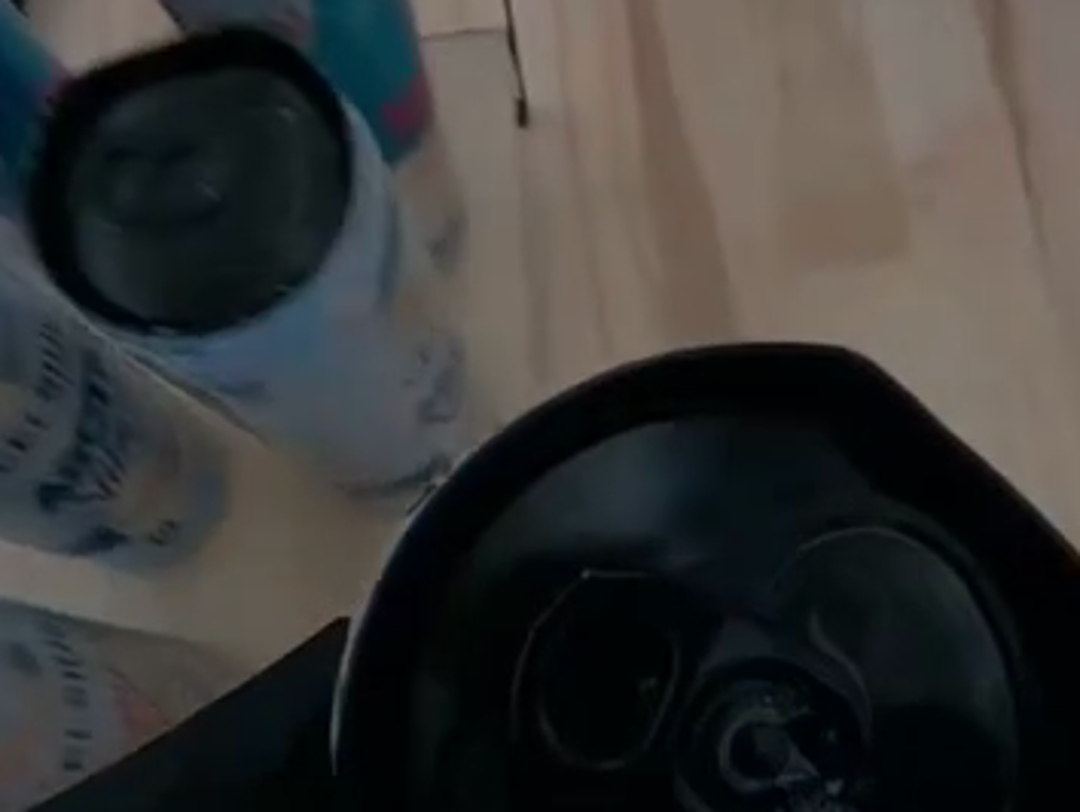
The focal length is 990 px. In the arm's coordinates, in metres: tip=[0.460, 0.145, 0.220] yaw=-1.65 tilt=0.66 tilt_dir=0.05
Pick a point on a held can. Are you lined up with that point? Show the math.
Held can: pixel (730, 679)
Where the gripper would land if it went straight down: (674, 676)
Gap right in the picture: about 0.004 m
Gap up in the picture: about -0.006 m
Picture right, in the arm's axes = (cos(yaw), sin(yaw)) = (cos(-1.65), sin(-1.65)) = (-0.079, -0.997)
Picture up, in the arm's axes = (-sin(yaw), cos(yaw)) = (0.997, -0.079)
Move = gap right * picture right + gap up * picture up = 0.004 * (-0.079, -0.997) + (-0.006) * (0.997, -0.079) = (-0.006, -0.004) m
Target = tip + move = (0.460, 0.145) + (-0.006, -0.004) = (0.454, 0.141) m
Distance to move = sqrt((-0.006)^2 + (-0.004)^2) = 0.007 m
Lined up (within 0.02 m)? 0.007 < 0.02, so yes
